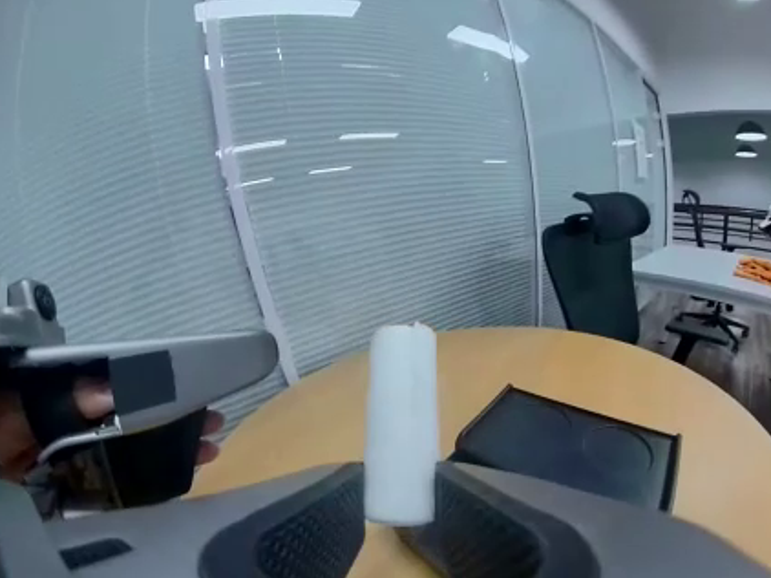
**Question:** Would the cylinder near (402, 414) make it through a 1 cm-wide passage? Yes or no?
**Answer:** no

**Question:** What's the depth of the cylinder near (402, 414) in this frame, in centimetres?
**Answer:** 11.5

